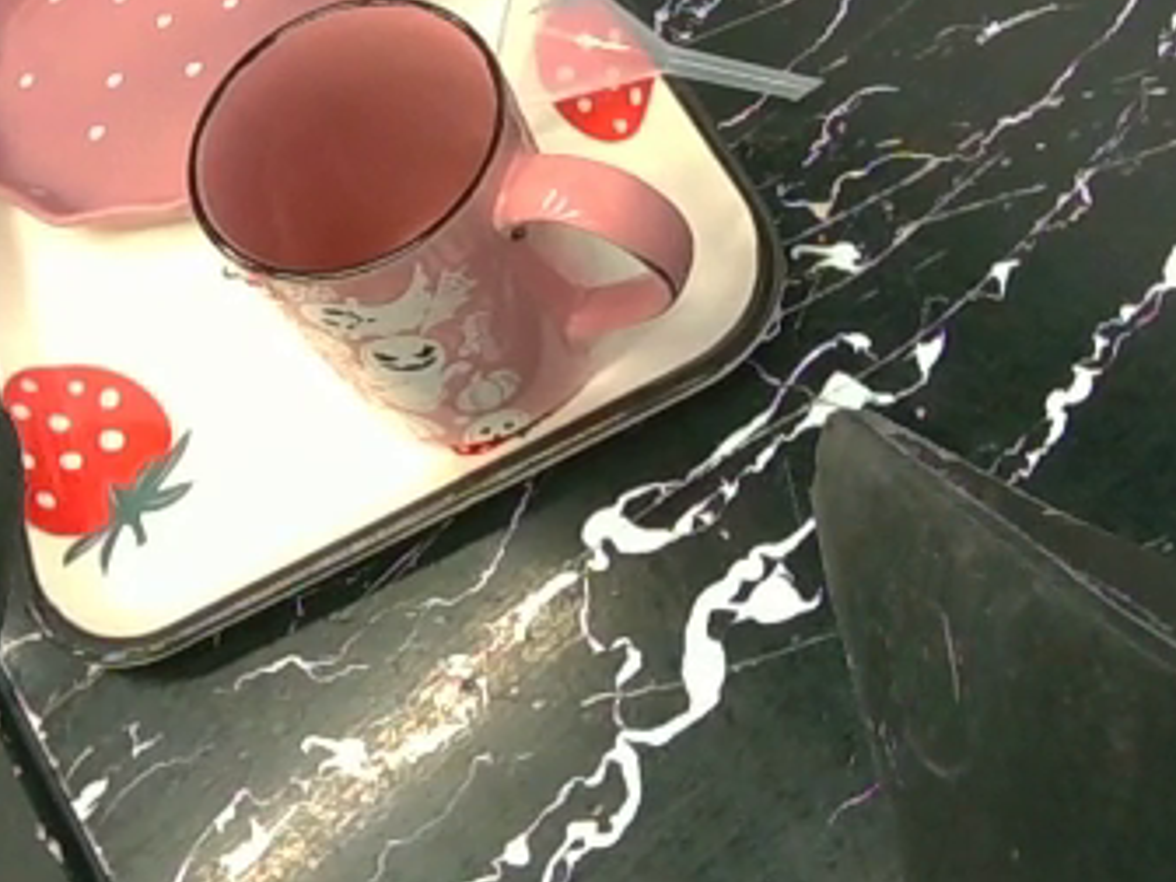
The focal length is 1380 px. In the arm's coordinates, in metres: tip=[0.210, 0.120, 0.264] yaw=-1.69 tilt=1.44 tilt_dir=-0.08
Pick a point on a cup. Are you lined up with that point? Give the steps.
Cup: pixel (372, 183)
Going straight down, the gripper lands at: (715, 834)
Gap right in the image ≈ -0.070 m
Gap up in the image ≈ 0.170 m
Image right, in the arm's axes = (cos(yaw), sin(yaw)) = (cos(-1.69), sin(-1.69)) = (-0.119, -0.993)
Image up, in the arm's axes = (-sin(yaw), cos(yaw)) = (0.993, -0.119)
Move = gap right × image right + gap up × image up = -0.070 × (-0.119, -0.993) + 0.170 × (0.993, -0.119) = (0.177, 0.049) m
Goal = tip + move = (0.210, 0.120) + (0.177, 0.049) = (0.387, 0.169) m
Length of the move = √(0.177² + 0.049²) = 0.184 m
Lined up (within 0.02 m)? 0.184 ≥ 0.02, so no
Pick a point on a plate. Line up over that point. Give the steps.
Plate: pixel (92, 43)
Going straight down, the gripper lands at: (715, 834)
Gap right in the image ≈ -0.215 m
Gap up in the image ≈ 0.314 m
Image right, in the arm's axes = (cos(yaw), sin(yaw)) = (cos(-1.69), sin(-1.69)) = (-0.119, -0.993)
Image up, in the arm's axes = (-sin(yaw), cos(yaw)) = (0.993, -0.119)
Move = gap right × image right + gap up × image up = -0.215 × (-0.119, -0.993) + 0.314 × (0.993, -0.119) = (0.337, 0.176) m
Goal = tip + move = (0.210, 0.120) + (0.337, 0.176) = (0.547, 0.296) m
Length of the move = √(0.337² + 0.176²) = 0.380 m
Lined up before the move (within 0.02 m)? 0.380 ≥ 0.02, so no
